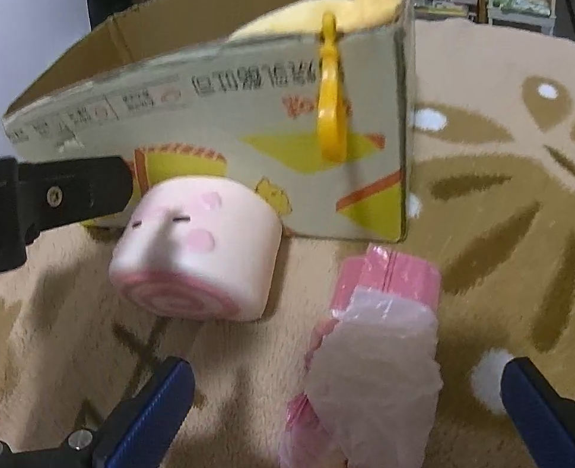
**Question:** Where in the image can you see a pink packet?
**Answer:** (362, 431)

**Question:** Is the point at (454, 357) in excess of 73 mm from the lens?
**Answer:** Yes.

